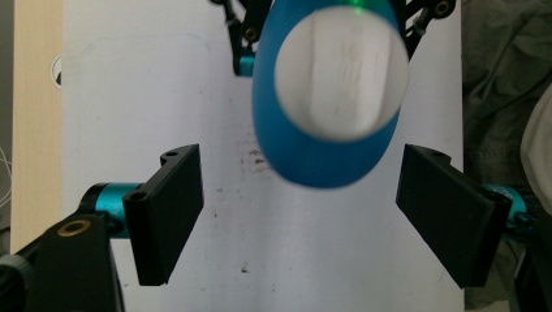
Operator: Find the real distance, not the image one, between point (208, 46) and point (119, 180). Tell me briefly.
Robot: A string stretched from point (208, 46) to point (119, 180) would measure 20.7cm.
Operator: dist point (223, 144) to point (517, 177)? Tell me briefly.
Robot: The 3D distance between point (223, 144) and point (517, 177) comes to 38.3cm.
Operator: In this picture, how far from the camera is point (517, 177)? Tell me briefly.
Robot: In this image, the depth of point (517, 177) is roughly 36.6cm.
Operator: Report the depth value at point (80, 47). Answer in a sentence.
Robot: As far as I can tell, point (80, 47) is 37.0cm from the camera.
